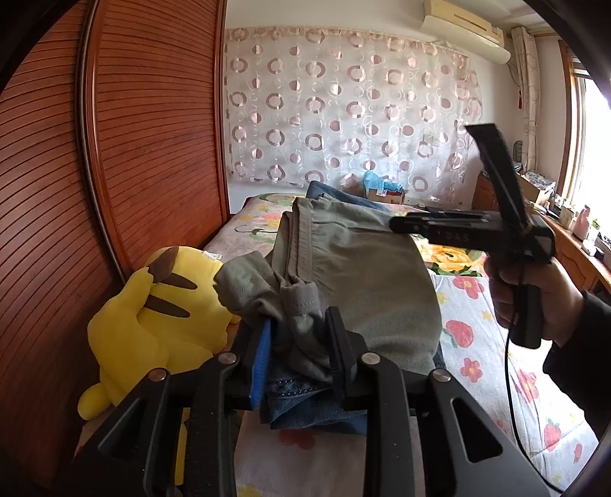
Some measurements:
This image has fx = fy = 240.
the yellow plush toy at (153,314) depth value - 13.6 inches.
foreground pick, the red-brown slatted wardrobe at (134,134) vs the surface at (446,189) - The red-brown slatted wardrobe at (134,134).
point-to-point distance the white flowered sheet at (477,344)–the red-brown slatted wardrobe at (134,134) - 32.1 inches.
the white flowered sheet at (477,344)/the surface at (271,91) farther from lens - The surface at (271,91).
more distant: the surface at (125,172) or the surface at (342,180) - The surface at (342,180).
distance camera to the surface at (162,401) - 2.0 inches.
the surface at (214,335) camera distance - 14.9 inches.
